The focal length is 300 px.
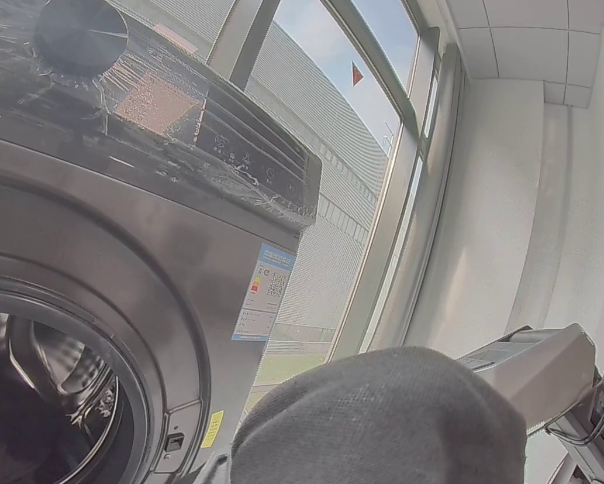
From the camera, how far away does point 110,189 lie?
18.2 centimetres

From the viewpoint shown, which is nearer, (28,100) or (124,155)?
(28,100)

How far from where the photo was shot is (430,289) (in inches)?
90.90

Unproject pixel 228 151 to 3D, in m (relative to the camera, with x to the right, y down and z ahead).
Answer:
(-0.061, -0.079, 0.254)

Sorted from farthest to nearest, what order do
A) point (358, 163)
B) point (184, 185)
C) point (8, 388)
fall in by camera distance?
point (358, 163)
point (8, 388)
point (184, 185)

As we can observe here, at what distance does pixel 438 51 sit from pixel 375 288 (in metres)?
2.041

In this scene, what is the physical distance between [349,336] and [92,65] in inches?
79.16

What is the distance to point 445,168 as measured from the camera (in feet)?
7.659

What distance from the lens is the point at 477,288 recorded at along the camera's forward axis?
2180 millimetres

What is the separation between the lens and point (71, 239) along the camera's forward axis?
0.169 meters

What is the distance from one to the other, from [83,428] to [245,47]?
42.14 inches

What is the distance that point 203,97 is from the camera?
23.1 cm

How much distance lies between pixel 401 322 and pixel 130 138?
2.169 m

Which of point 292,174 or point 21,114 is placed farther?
point 292,174

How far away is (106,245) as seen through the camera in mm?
189

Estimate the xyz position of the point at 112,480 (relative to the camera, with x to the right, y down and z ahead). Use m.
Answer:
(-0.196, 0.255, 0.221)

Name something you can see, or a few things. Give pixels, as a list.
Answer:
- garment [372, 460]

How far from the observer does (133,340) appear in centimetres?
22.0
